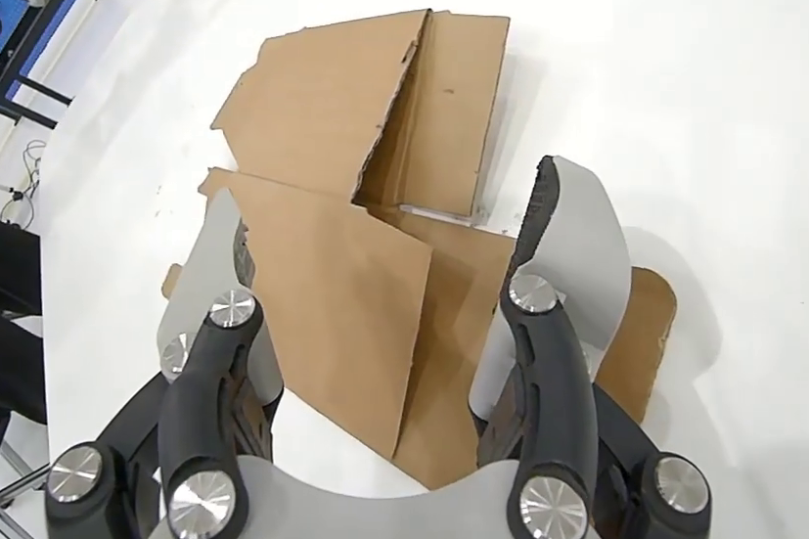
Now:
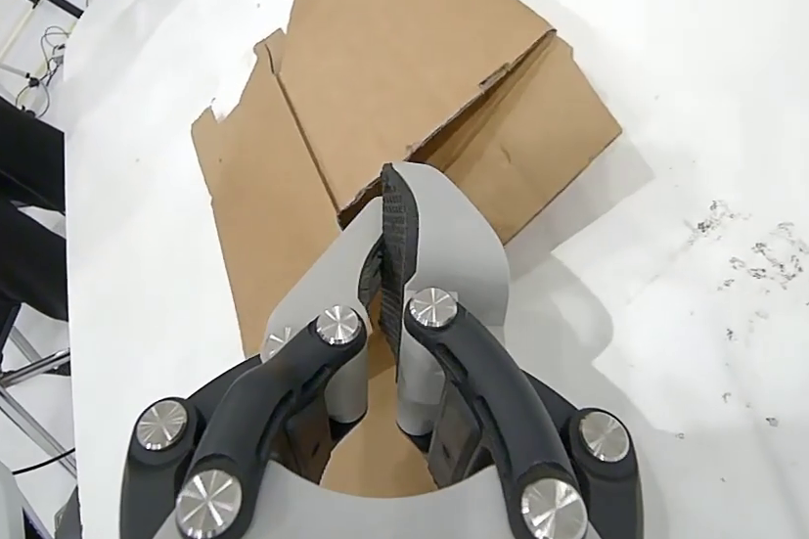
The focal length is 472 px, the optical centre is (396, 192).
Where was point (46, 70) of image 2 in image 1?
[29, 183]
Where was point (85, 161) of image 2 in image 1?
[58, 260]
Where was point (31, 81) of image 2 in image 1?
[15, 195]
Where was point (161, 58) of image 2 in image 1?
[119, 159]
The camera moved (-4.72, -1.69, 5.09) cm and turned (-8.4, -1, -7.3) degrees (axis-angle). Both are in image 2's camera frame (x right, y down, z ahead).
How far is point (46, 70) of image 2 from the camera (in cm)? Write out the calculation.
Same point in image 1: (29, 183)
Lens distortion: small
Corrected for the turn = (29, 183) rotated by (8.4, 1, 7.3) degrees = (43, 67)
Shift in x = 43 - 46 = -3 px, too small to triangulate
Depth by eye ~ 254.3 cm
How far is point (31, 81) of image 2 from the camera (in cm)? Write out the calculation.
Same point in image 1: (15, 195)
Lens distortion: small
Corrected for the turn = (15, 195) rotated by (8.4, 1, 7.3) degrees = (29, 78)
Shift in y = 78 - 81 = -3 px, too small to triangulate
Depth by eye ~ 256.7 cm
